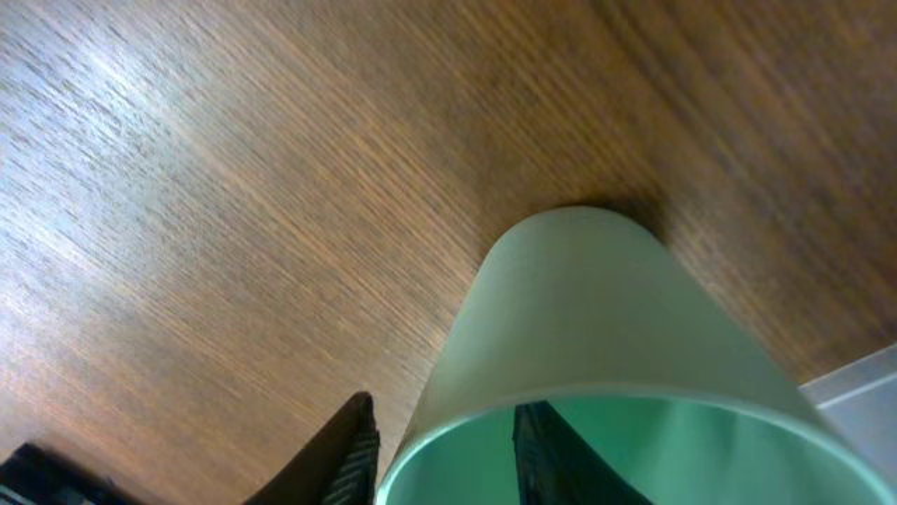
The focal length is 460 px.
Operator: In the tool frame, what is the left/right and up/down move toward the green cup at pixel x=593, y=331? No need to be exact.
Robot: right: 2 cm, then up: 3 cm
